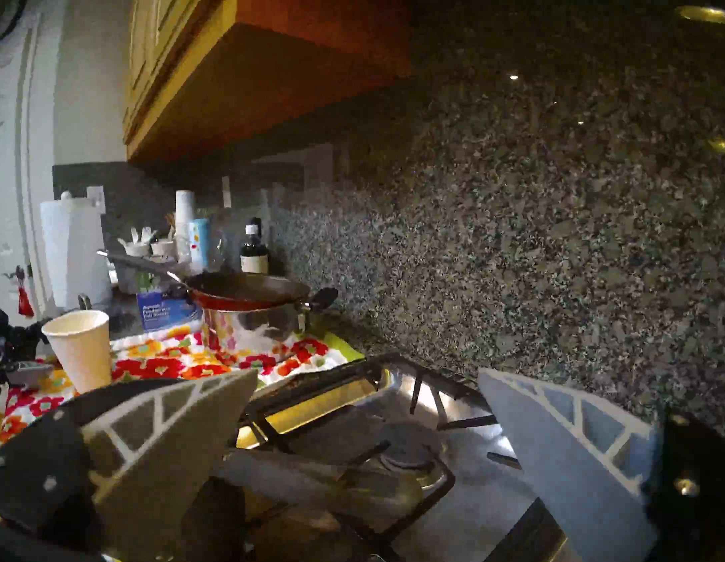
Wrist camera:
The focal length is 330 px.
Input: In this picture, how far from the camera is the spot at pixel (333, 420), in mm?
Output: 361
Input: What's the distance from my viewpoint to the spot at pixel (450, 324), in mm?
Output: 500
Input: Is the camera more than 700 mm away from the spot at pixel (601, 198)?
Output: no
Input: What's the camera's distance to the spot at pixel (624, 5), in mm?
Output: 245
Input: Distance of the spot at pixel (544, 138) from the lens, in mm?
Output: 351
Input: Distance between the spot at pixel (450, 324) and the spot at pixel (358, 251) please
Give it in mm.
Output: 239
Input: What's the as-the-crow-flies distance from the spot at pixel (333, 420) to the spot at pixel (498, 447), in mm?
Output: 181
